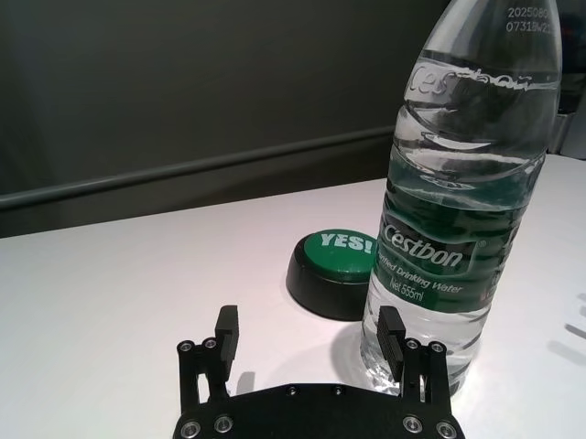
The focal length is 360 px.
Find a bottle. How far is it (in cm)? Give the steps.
Location: (458, 182)
Endpoints: (388, 176), (525, 210)
Size in pixels = √((525 - 388)² + (210 - 176)²) = 141 px
Actual size ≈ 5.7 cm
Distance from the camera = focal length × actual size / size in pixels = 360 × 5.7 / 141 = 14.6 cm
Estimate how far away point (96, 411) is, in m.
0.187
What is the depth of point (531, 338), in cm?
24.4
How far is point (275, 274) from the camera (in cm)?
29.9
